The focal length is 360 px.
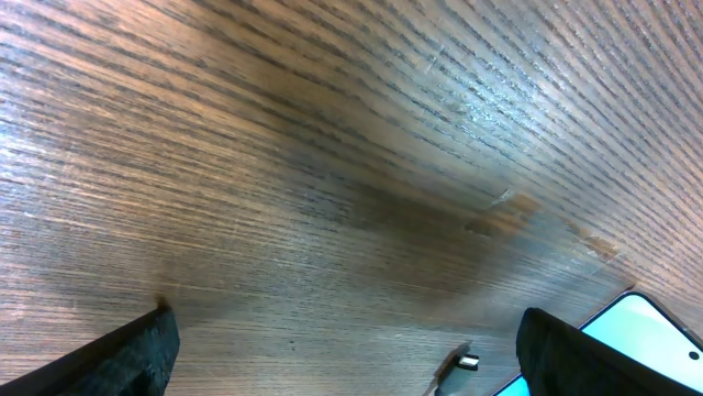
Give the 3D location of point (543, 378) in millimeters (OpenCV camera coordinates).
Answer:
(46, 43, 84)

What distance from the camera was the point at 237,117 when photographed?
2.64 inches

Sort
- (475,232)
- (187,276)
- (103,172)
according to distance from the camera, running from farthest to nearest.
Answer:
(475,232) > (187,276) > (103,172)

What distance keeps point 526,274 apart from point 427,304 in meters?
0.04

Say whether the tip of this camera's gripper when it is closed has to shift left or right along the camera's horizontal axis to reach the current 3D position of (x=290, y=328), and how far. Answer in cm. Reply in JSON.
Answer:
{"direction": "left", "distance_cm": 1.9}

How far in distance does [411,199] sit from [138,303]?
0.245 feet

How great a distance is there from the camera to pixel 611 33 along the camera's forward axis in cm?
7.9

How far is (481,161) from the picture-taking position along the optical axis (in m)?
0.09

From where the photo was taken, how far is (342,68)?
2.63 inches

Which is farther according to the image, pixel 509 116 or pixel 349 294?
pixel 349 294

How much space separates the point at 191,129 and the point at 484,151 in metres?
0.07

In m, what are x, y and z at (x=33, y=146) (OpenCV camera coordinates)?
(-0.054, -0.009, 0.060)

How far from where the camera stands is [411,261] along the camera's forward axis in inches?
4.37

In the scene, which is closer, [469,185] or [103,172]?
[103,172]

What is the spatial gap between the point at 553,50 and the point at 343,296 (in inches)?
3.41

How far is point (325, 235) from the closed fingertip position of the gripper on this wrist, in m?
0.03

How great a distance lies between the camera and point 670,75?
0.09 meters

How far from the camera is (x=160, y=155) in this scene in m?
0.07

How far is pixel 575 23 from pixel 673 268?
174 millimetres

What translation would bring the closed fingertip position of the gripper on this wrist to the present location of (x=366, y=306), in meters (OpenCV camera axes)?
(0.006, 0.003, 0.025)

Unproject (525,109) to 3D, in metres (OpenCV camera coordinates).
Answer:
(0.042, -0.022, 0.085)

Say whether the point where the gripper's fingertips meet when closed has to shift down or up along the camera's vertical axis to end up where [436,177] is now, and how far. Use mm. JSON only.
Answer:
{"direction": "up", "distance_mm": 39}

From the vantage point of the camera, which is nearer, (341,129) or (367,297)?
(341,129)

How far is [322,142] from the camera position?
0.07 meters

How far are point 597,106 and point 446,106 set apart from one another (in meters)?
0.04

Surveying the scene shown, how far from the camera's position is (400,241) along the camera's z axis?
0.10m

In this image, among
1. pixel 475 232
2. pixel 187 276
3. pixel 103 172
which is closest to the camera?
pixel 103 172
